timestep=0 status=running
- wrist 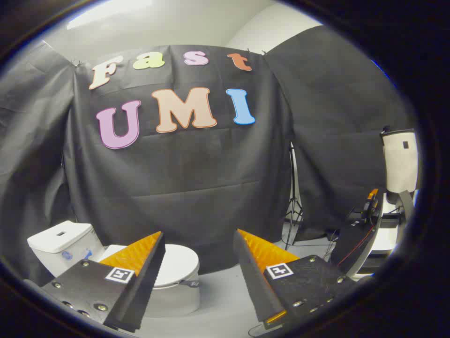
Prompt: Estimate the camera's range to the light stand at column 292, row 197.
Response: Approximately 109.7 centimeters

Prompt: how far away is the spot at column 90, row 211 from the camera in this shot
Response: Approximately 65.9 centimeters

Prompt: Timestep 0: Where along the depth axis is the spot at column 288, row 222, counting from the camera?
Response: Approximately 115.9 centimeters

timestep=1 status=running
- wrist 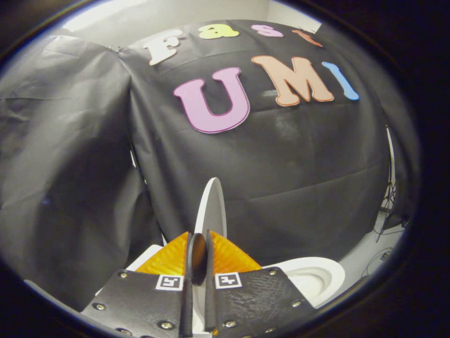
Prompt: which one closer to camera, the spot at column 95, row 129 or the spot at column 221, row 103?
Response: The spot at column 95, row 129

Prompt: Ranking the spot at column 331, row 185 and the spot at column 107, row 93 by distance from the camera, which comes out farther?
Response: The spot at column 331, row 185

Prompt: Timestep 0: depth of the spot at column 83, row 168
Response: Approximately 66.6 centimeters

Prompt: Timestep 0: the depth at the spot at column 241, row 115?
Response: Approximately 97.0 centimeters

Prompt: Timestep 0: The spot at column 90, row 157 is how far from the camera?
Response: Approximately 70.9 centimeters

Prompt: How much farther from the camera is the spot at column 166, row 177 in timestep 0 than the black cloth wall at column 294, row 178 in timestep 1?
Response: 21.8 centimeters

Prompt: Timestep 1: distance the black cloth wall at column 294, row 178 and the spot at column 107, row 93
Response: Approximately 92.5 centimeters

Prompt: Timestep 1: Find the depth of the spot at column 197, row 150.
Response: Approximately 68.4 centimeters

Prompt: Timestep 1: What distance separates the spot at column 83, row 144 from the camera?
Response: Approximately 31.8 centimeters

